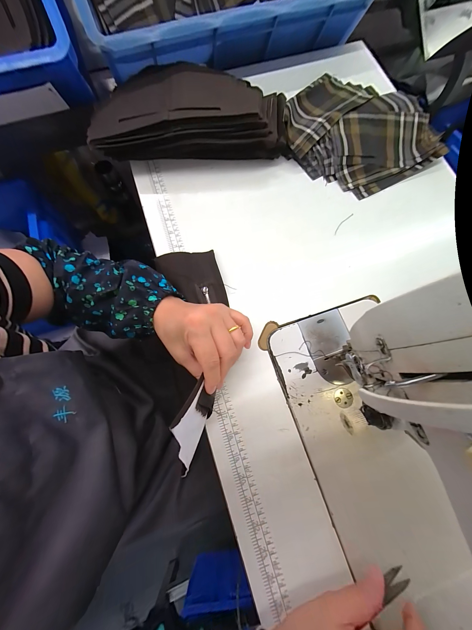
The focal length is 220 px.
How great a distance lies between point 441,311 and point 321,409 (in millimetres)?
216

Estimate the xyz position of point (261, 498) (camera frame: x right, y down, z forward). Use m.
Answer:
(0.030, 0.221, 0.260)

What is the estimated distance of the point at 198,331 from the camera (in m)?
0.22

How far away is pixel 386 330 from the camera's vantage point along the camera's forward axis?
14.7cm

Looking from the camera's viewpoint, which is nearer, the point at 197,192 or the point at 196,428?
the point at 196,428

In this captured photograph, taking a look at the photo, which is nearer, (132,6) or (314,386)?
(314,386)

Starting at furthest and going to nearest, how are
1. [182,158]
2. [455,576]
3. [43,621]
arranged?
[182,158]
[455,576]
[43,621]

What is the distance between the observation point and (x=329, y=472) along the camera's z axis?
0.27 metres

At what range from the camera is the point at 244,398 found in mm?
289

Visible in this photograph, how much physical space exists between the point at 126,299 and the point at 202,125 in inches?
11.33

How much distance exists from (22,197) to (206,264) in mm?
661

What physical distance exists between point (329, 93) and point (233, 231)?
30.4 centimetres

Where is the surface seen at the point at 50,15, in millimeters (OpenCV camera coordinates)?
(-261, -422, 306)

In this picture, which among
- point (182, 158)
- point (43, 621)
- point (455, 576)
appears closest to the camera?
point (43, 621)

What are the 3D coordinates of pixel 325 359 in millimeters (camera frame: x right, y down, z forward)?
(124, 62, 302)

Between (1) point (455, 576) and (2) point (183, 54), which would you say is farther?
(2) point (183, 54)

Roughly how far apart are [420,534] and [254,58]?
2.669ft

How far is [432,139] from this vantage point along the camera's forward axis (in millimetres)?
387

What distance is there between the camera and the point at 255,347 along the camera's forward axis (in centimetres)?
30.6

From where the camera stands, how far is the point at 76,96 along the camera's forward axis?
0.38m

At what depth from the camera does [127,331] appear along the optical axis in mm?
270

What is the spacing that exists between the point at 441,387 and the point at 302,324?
19.7 centimetres

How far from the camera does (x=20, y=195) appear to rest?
59.7 centimetres
